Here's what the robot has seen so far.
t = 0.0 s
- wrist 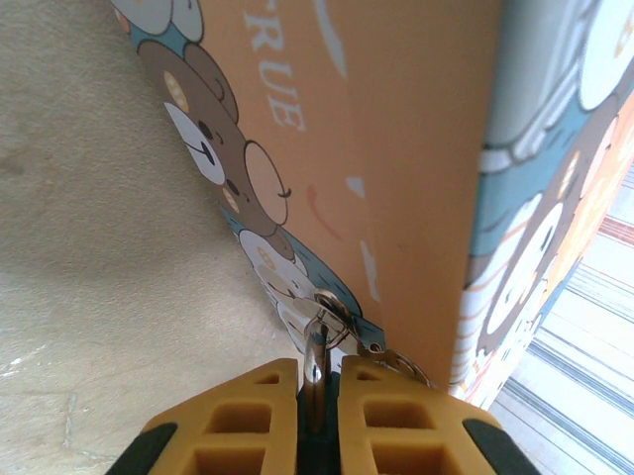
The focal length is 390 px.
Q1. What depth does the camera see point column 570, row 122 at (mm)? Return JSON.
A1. {"estimate_mm": 46}

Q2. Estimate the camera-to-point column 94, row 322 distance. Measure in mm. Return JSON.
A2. {"estimate_mm": 107}

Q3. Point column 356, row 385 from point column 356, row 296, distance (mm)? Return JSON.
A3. {"estimate_mm": 18}

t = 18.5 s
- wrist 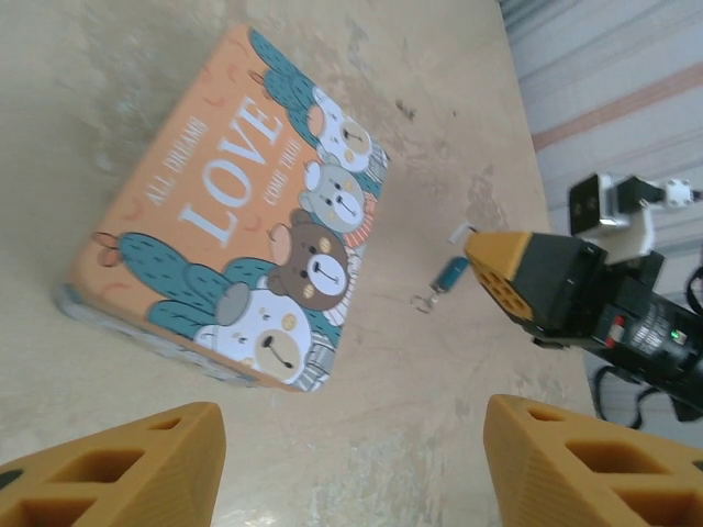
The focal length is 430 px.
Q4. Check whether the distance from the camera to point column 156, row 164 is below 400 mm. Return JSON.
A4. {"estimate": true}

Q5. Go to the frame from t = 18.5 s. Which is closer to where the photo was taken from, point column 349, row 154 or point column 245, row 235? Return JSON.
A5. {"estimate": "point column 245, row 235"}

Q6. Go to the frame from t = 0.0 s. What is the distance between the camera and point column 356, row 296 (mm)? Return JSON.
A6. {"estimate_mm": 74}

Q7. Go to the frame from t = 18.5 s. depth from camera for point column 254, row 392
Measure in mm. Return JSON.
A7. {"estimate_mm": 275}

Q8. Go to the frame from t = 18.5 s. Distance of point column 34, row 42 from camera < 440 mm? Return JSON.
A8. {"estimate": true}

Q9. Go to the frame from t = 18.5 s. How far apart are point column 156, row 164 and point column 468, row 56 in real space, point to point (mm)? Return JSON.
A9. {"estimate_mm": 528}

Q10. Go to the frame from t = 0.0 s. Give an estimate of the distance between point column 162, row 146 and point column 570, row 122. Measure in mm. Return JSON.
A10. {"estimate_mm": 85}

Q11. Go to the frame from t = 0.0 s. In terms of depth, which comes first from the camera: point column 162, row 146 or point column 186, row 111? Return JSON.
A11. {"estimate": "point column 186, row 111"}

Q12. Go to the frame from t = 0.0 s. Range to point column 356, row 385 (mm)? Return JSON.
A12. {"estimate_mm": 76}

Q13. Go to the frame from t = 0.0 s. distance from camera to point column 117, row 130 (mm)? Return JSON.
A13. {"estimate_mm": 88}

